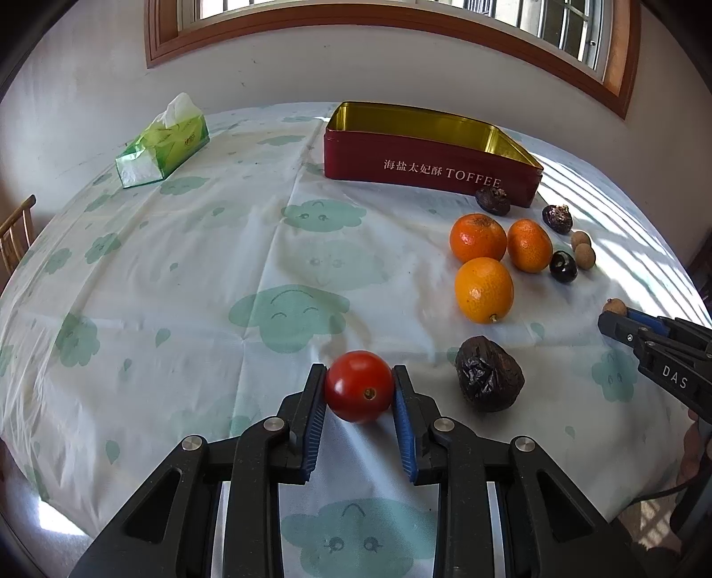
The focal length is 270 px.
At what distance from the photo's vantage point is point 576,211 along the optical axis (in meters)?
0.271

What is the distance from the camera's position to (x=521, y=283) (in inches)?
6.88

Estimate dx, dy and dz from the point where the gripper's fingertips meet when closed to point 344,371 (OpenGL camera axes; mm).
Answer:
(-5, 8, 29)

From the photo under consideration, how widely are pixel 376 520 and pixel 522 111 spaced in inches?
35.50

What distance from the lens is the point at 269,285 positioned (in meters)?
0.161

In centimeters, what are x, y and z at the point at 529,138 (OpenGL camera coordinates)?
(41.4, 39.0, -47.5)

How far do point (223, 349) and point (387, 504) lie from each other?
4.38 inches

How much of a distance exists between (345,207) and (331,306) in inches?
4.04

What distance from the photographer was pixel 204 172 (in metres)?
0.267

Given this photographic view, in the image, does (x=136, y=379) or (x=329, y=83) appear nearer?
(x=136, y=379)

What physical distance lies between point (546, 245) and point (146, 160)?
0.441 metres

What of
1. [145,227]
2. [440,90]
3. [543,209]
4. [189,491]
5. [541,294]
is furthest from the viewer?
[440,90]

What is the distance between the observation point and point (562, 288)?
17.6 centimetres

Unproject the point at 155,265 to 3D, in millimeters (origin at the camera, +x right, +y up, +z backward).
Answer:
(-156, 27, -170)

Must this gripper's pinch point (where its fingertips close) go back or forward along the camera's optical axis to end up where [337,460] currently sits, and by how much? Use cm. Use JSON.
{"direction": "back", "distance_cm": 2.8}

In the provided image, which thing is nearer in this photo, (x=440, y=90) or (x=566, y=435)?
(x=566, y=435)

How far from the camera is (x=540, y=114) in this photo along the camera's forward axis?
52.4 cm

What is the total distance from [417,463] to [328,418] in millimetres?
58

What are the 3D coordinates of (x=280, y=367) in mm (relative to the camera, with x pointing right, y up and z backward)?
(-38, -33, -129)

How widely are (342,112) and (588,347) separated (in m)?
0.394

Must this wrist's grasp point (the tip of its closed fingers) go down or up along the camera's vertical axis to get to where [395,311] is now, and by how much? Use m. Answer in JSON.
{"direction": "up", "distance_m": 0.029}

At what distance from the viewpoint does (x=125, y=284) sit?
15.7 centimetres

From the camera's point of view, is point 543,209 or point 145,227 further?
point 543,209

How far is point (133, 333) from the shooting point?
13.3 cm

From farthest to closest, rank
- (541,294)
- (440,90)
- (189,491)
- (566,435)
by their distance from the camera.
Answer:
1. (440,90)
2. (541,294)
3. (566,435)
4. (189,491)

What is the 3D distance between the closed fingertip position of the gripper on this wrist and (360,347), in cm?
1.3

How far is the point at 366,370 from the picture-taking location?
0.101 m
